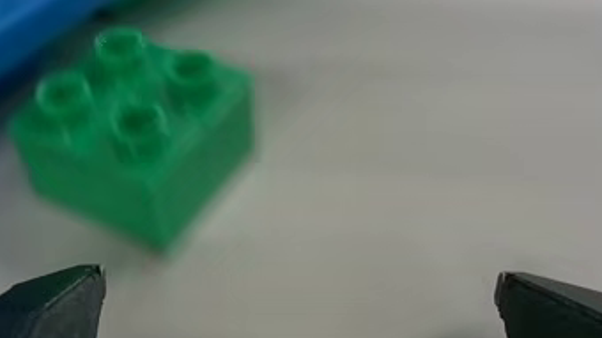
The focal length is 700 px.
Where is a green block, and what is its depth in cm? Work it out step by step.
Pixel: (135, 149)
Edge pixels: (39, 83), (230, 176)
Size in the image = sqrt((230 - 39)^2 + (176 - 83)^2) = 212 px
Physical size: about 4.0 cm
Depth = focal length * physical size / size in the image = 700 * 4.0 / 212 = 13.2 cm
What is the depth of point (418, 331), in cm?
11.2
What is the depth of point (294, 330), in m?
0.12
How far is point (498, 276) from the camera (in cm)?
10.9
